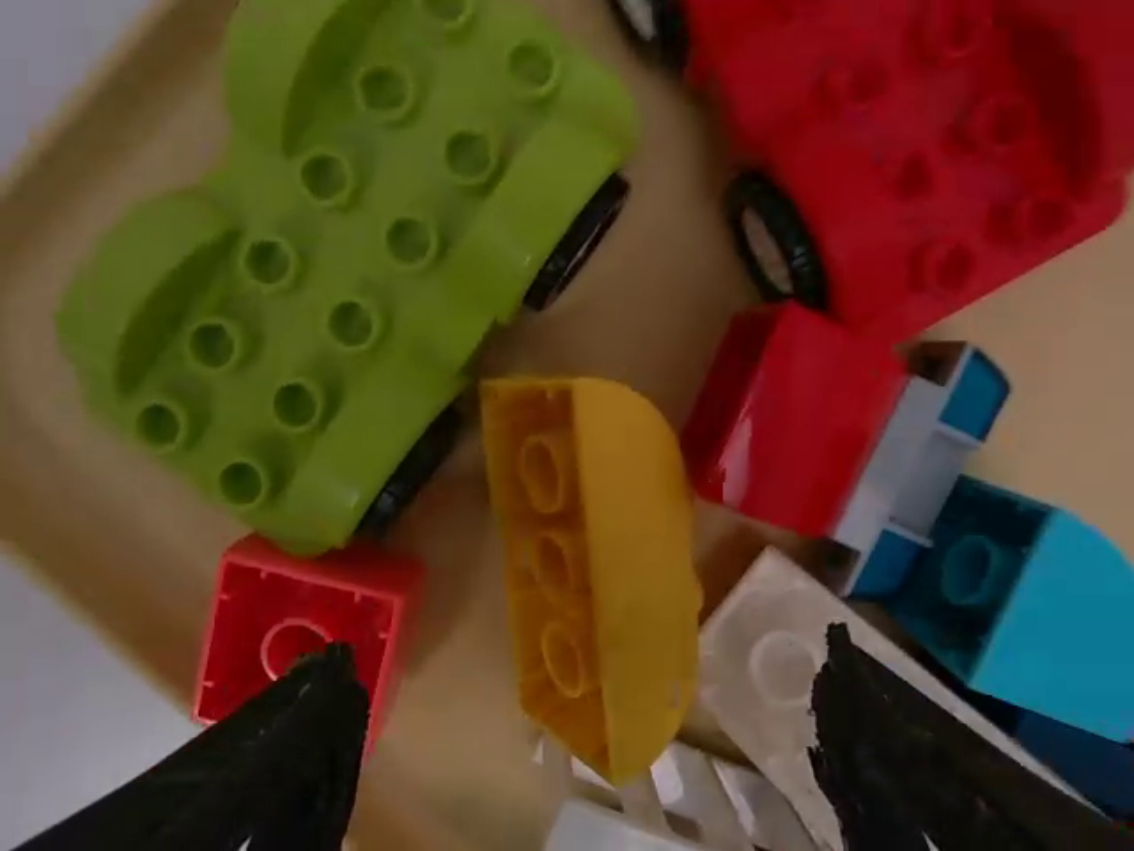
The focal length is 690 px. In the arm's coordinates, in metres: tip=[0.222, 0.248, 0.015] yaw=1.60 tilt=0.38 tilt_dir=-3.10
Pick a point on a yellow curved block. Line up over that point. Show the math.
Yellow curved block: pixel (612, 568)
Going straight down, the gripper lands at: (585, 660)
Gap right in the picture ≈ 0.003 m
Gap up in the picture ≈ 0.014 m
Picture right, in the arm's axes = (cos(yaw), sin(yaw)) = (cos(1.60), sin(1.60)) = (-0.029, 1.000)
Picture up, in the arm's axes = (-sin(yaw), cos(yaw)) = (-1.000, -0.029)
Move = gap right · picture right + gap up · picture up = 0.003 · (-0.029, 1.000) + 0.014 · (-1.000, -0.029) = (-0.014, 0.003) m
New position = tip + move = (0.222, 0.248) + (-0.014, 0.003) = (0.208, 0.251) m
Length of the move = √((-0.014)² + 0.003²) = 0.014 m
Lined up to begin with (within 0.02 m)? 0.014 < 0.02, so yes
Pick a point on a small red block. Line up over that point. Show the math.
Small red block: pixel (302, 632)
Going straight down, the gripper lands at: (585, 660)
Gap right in the picture ≈ -0.051 m
Gap up in the picture ≈ -0.003 m
Picture right, in the arm's axes = (cos(yaw), sin(yaw)) = (cos(1.60), sin(1.60)) = (-0.029, 1.000)
Picture up, in the arm's axes = (-sin(yaw), cos(yaw)) = (-1.000, -0.029)
Move = gap right · picture right + gap up · picture up = -0.051 · (-0.029, 1.000) + (-0.003) · (-1.000, -0.029) = (0.004, -0.051) m
New position = tip + move = (0.222, 0.248) + (0.004, -0.051) = (0.226, 0.197) m
Length of the move = √(0.004² + (-0.051)²) = 0.051 m
Lined up to begin with (within 0.02 m)? 0.051 ≥ 0.02, so no
